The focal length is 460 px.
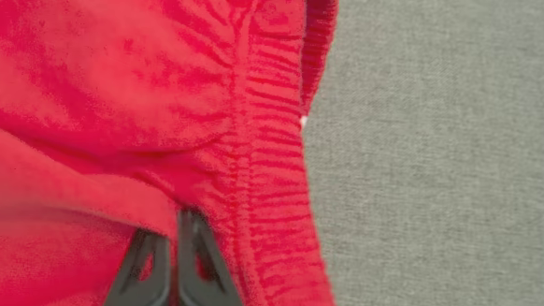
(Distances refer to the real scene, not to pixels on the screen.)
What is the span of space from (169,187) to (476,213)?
138 mm

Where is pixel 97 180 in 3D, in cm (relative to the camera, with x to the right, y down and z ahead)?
(-4.5, 0.7, 11.3)

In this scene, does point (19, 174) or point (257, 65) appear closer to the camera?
point (19, 174)

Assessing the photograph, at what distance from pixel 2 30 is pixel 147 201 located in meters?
0.070

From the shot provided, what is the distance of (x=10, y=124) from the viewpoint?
11.7 centimetres

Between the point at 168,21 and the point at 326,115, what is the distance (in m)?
0.092

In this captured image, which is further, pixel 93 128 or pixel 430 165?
pixel 430 165

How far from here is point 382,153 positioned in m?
0.205

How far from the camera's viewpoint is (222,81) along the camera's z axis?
128 mm

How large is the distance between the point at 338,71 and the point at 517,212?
0.092 meters

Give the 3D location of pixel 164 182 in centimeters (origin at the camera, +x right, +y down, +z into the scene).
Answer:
(-2.8, 0.8, 11.8)

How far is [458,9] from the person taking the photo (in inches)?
9.71

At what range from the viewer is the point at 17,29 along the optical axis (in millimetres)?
124

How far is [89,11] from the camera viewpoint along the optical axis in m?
0.123

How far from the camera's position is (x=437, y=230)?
7.79 inches

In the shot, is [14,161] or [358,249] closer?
[14,161]

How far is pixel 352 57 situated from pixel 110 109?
13.2cm

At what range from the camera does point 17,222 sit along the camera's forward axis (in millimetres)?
112

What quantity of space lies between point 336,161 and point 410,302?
0.200 feet

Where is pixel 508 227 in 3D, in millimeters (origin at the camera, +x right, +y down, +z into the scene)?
(92, 31, 206)

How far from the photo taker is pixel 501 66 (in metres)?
0.238

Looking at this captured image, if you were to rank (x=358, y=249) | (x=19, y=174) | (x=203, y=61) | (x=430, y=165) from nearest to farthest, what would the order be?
(x=19, y=174) < (x=203, y=61) < (x=358, y=249) < (x=430, y=165)

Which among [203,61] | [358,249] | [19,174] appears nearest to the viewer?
[19,174]
